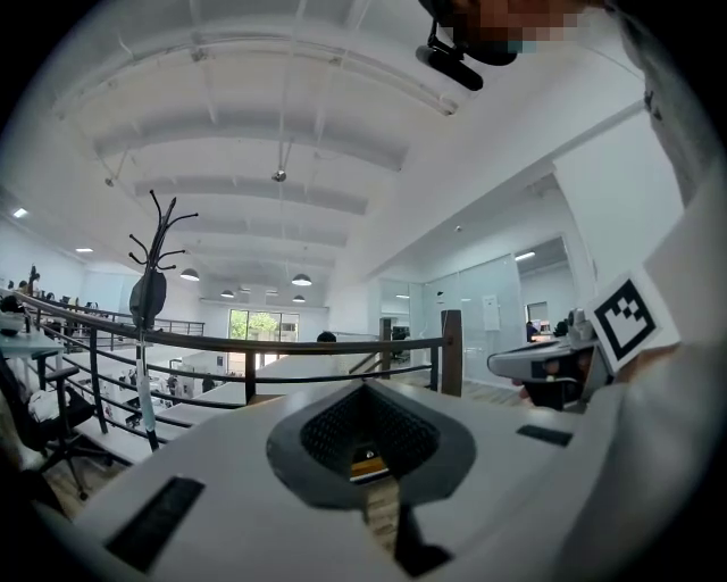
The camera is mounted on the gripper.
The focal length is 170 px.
<question>What distance separates the surface at (432, 183) from the camera?</question>
<answer>1.84 metres</answer>
<question>What's the length of the vector from the railing at (227, 343) to the surface at (387, 175)?</question>
<answer>3.48 metres</answer>
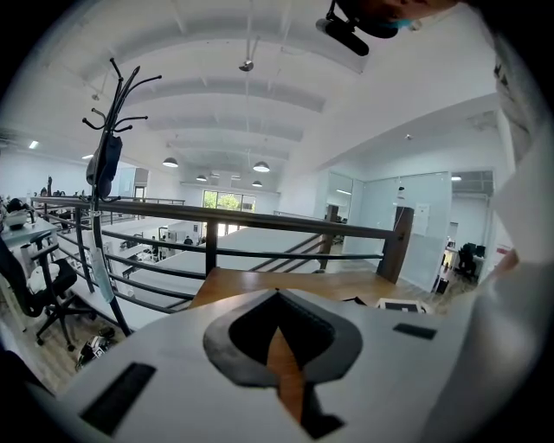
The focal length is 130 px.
<question>What distance separates the surface at (221, 111) from the camera?</question>
<answer>3.03 metres</answer>
<question>What's the length of the vector from the surface at (331, 217) to the surface at (221, 111)?</question>
<answer>4.31 metres</answer>
